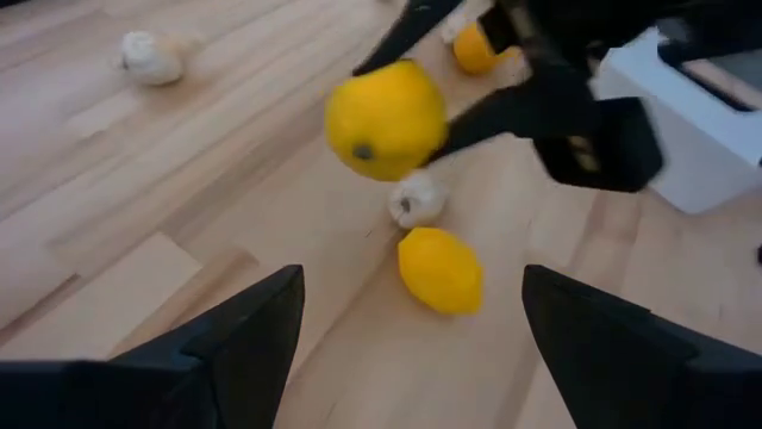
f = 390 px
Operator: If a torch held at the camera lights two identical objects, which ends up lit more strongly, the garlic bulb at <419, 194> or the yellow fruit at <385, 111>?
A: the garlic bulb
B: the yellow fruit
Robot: B
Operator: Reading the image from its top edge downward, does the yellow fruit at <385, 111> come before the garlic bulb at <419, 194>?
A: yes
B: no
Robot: A
